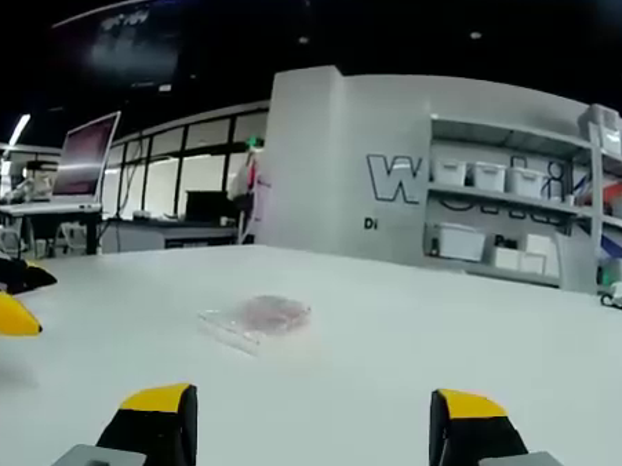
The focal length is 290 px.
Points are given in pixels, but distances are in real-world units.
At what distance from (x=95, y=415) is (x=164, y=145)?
535.6 cm

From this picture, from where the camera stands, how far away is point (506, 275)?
1.910 meters

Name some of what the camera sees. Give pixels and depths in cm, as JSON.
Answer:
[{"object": "white bench", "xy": [330, 383], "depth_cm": 21.5}]

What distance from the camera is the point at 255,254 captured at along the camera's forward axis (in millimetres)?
1006

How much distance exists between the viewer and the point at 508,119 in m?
2.307

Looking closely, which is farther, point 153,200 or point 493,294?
point 153,200

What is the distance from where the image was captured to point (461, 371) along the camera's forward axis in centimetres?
23.8

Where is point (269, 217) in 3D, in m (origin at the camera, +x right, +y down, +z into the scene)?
(-0.434, -0.169, 3.066)

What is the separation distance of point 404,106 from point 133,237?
2.905m

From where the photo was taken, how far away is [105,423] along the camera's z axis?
0.114 meters

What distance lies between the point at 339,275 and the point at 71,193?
31.39 inches

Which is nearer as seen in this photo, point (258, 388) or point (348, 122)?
point (258, 388)

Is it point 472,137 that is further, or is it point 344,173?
point 344,173

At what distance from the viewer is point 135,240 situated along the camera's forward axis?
222.7 centimetres

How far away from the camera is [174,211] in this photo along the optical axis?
14.660ft

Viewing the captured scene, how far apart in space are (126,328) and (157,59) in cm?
362.8

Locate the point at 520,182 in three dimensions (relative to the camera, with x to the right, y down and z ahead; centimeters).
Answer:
(168.2, -44.5, 189.5)

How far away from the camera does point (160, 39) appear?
2.279 metres
